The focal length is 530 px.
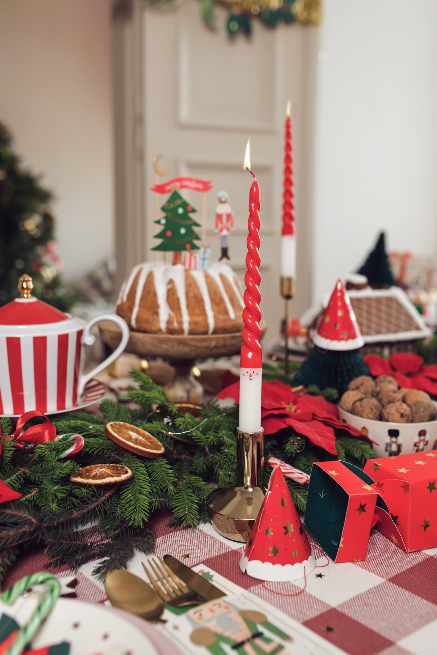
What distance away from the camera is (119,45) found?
2520 mm

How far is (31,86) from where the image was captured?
14.6 feet

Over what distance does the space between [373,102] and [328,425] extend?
2942 millimetres

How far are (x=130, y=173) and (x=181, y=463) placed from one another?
7.05 feet

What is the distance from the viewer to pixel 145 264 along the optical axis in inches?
39.3

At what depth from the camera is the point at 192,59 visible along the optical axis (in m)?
2.46

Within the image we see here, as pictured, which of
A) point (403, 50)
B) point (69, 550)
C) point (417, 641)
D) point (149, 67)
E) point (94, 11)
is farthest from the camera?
point (94, 11)

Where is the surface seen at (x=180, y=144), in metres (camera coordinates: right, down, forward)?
(-0.18, -0.86, 2.48)

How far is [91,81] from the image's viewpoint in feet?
15.7

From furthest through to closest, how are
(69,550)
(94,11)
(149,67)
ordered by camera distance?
(94,11) → (149,67) → (69,550)

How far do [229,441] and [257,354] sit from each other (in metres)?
0.16

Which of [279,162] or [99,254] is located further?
[99,254]

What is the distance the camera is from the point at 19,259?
3.03 metres

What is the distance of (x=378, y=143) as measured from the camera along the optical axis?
3.20m

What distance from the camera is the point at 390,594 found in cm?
48

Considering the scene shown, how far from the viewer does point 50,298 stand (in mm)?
3084

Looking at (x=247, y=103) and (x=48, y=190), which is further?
(x=48, y=190)

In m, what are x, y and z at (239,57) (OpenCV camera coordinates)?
(0.10, -1.32, 2.56)

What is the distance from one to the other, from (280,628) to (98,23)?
5399mm

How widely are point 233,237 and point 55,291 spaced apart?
4.12 feet

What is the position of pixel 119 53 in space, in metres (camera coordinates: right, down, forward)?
(-0.48, -1.32, 2.53)

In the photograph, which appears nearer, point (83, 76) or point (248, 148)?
point (248, 148)

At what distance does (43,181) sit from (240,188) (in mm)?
2684
